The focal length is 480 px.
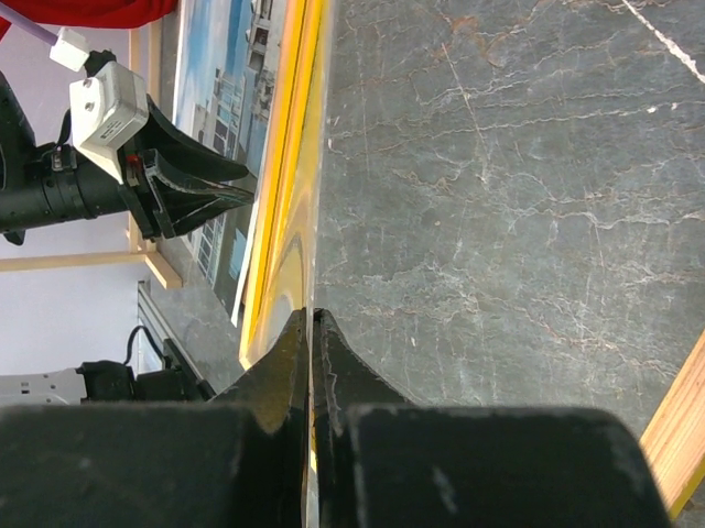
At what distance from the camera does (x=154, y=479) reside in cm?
3.0

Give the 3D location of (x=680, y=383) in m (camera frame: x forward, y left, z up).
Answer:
(0.173, -0.114, -0.042)

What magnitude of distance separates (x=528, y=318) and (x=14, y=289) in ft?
2.819

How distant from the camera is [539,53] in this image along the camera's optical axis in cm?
21.8

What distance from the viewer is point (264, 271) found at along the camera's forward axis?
42.6cm

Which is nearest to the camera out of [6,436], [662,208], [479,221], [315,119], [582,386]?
[6,436]

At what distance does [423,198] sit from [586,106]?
98 millimetres

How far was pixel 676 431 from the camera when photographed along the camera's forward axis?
170 mm

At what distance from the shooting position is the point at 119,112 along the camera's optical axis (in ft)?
0.934

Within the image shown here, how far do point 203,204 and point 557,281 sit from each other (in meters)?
0.296

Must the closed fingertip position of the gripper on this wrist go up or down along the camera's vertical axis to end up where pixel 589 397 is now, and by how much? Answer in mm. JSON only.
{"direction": "down", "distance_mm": 40}

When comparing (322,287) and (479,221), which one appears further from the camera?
(322,287)

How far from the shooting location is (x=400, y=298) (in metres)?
0.301

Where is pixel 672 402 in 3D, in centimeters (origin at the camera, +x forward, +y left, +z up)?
(17.4, -11.1, -4.8)

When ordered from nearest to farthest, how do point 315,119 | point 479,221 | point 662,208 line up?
point 662,208
point 479,221
point 315,119

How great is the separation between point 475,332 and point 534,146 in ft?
0.320

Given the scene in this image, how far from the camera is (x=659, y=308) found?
7.39 inches

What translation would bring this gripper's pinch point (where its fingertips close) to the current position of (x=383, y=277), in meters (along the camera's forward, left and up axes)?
(0.164, -0.033, 0.008)

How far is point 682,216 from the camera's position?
18.0cm

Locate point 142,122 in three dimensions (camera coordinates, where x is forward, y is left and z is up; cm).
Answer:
(30.1, 13.7, 9.3)

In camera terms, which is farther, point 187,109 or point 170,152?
point 187,109

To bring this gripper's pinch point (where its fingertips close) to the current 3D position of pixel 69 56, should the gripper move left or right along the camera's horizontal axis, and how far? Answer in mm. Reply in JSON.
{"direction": "left", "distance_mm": 166}

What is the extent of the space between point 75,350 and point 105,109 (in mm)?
744

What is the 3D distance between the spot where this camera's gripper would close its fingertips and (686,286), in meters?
0.137

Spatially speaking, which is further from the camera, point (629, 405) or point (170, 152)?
point (170, 152)

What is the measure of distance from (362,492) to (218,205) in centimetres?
41.1

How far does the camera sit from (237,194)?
1.383 feet
